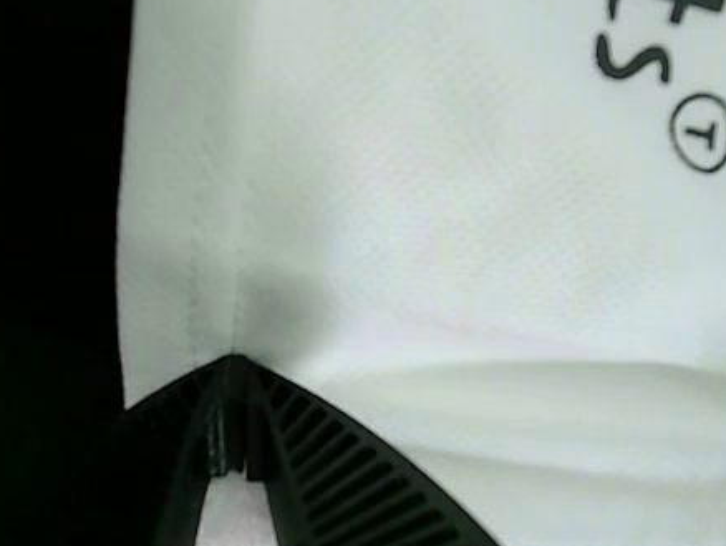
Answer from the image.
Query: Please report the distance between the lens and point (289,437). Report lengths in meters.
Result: About 0.120 m.
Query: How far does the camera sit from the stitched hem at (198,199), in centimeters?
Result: Somewhere near 13.8 cm.
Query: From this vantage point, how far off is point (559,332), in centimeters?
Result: The depth is 16.4 cm.
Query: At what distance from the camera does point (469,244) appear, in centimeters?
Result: About 15.2 cm.
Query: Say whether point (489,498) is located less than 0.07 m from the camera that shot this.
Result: nope
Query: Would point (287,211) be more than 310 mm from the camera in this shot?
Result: nope
